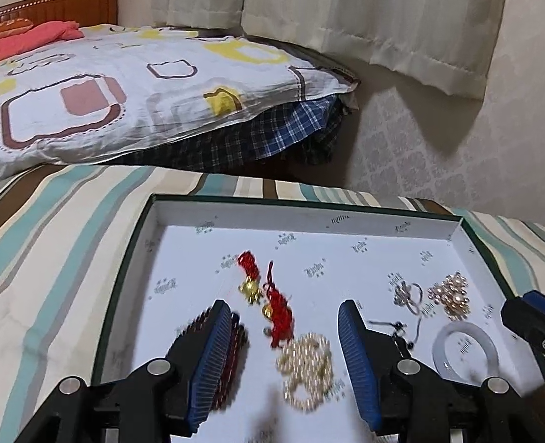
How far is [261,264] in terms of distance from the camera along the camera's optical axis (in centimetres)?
25.5

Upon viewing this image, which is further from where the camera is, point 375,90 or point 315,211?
point 375,90

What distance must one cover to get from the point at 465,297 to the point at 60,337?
35.0cm

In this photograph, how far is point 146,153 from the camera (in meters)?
0.515

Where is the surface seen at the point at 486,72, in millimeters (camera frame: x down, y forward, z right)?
(-380, 559, 526)

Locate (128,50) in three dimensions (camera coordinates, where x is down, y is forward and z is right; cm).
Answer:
(-53.1, 76.7, -45.0)

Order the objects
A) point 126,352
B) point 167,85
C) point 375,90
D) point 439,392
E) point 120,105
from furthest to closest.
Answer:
point 375,90, point 167,85, point 120,105, point 126,352, point 439,392

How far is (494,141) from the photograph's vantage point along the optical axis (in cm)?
62.5

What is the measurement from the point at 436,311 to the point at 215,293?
18.9cm

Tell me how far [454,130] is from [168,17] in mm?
1286

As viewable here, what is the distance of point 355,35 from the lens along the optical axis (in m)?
0.700

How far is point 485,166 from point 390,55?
0.397 m

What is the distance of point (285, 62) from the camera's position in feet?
2.558

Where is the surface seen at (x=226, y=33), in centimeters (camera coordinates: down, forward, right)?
(-74.7, 104.5, -18.7)

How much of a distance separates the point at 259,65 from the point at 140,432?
0.804 metres

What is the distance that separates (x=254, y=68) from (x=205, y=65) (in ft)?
0.400

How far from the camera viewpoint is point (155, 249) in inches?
9.85

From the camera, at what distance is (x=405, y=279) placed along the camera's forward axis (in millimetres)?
261

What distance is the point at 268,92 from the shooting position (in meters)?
0.663

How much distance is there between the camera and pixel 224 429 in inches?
5.81

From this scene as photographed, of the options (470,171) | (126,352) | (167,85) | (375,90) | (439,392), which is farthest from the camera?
(375,90)

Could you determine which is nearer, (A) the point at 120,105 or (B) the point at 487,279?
(B) the point at 487,279

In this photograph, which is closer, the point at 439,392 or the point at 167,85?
the point at 439,392
